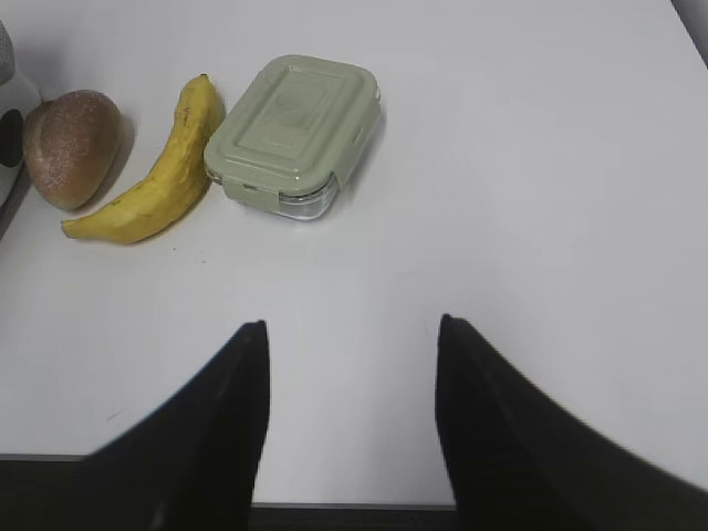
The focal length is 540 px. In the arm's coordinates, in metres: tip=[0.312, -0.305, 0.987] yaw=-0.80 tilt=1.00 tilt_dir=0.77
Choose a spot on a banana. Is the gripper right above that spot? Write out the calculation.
Banana: at (162, 166)
Where the gripper would land: (340, 508)
Offset right in the picture ≈ -0.139 m
Offset up in the picture ≈ 0.239 m
Picture right, in the arm's axes = (cos(yaw), sin(yaw)) = (cos(-0.80), sin(-0.80)) = (0.697, -0.717)
Picture up, in the arm's axes = (-sin(yaw), cos(yaw)) = (0.717, 0.697)
Move = offset right × picture right + offset up × picture up = -0.139 × (0.697, -0.717) + 0.239 × (0.717, 0.697) = (0.074, 0.266) m
Goal = tip + move = (0.312, -0.305) + (0.074, 0.266) = (0.386, -0.039) m
Length of the move = √(0.074² + 0.266²) = 0.276 m
Lined up (within 0.02 m)? 0.276 ≥ 0.02, so no
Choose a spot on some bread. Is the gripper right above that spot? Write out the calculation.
Bread: at (73, 145)
Where the gripper would land: (340, 508)
Offset right in the picture ≈ -0.206 m
Offset up in the picture ≈ 0.253 m
Picture right, in the arm's axes = (cos(yaw), sin(yaw)) = (cos(-0.80), sin(-0.80)) = (0.697, -0.717)
Picture up, in the arm's axes = (-sin(yaw), cos(yaw)) = (0.717, 0.697)
Move = offset right × picture right + offset up × picture up = -0.206 × (0.697, -0.717) + 0.253 × (0.717, 0.697) = (0.038, 0.324) m
Goal = tip + move = (0.312, -0.305) + (0.038, 0.324) = (0.350, 0.019) m
Length of the move = √(0.038² + 0.324²) = 0.326 m
Lined up (within 0.02 m)? 0.326 ≥ 0.02, so no
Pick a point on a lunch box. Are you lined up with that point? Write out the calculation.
Lunch box: at (297, 134)
Where the gripper would land: (340, 508)
Offset right in the picture ≈ -0.033 m
Offset up in the picture ≈ 0.246 m
Picture right, in the arm's axes = (cos(yaw), sin(yaw)) = (cos(-0.80), sin(-0.80)) = (0.697, -0.717)
Picture up, in the arm's axes = (-sin(yaw), cos(yaw)) = (0.717, 0.697)
Move = offset right × picture right + offset up × picture up = -0.033 × (0.697, -0.717) + 0.246 × (0.717, 0.697) = (0.153, 0.195) m
Goal = tip + move = (0.312, -0.305) + (0.153, 0.195) = (0.465, -0.110) m
Length of the move = √(0.153² + 0.195²) = 0.248 m
Lined up (within 0.02 m)? 0.248 ≥ 0.02, so no
